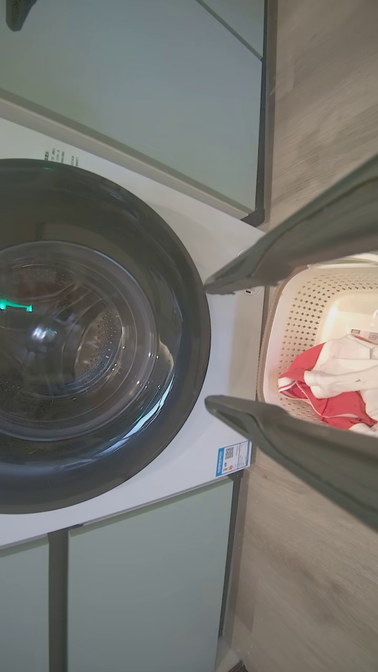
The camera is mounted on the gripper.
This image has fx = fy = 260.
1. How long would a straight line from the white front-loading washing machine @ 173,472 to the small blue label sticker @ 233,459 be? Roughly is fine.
18 centimetres
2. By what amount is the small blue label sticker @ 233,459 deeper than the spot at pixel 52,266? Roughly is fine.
24 centimetres
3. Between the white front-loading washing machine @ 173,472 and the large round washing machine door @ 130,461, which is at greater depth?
the white front-loading washing machine
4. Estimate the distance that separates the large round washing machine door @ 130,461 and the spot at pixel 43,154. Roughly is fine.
49 centimetres
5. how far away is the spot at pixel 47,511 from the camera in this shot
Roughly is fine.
39 centimetres
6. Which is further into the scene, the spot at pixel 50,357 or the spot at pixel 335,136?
the spot at pixel 335,136
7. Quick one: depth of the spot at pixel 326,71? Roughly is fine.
58 centimetres
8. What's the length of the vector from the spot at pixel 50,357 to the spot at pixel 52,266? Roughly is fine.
14 centimetres
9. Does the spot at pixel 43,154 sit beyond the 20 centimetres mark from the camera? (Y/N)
Y
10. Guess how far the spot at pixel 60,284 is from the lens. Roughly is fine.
40 centimetres
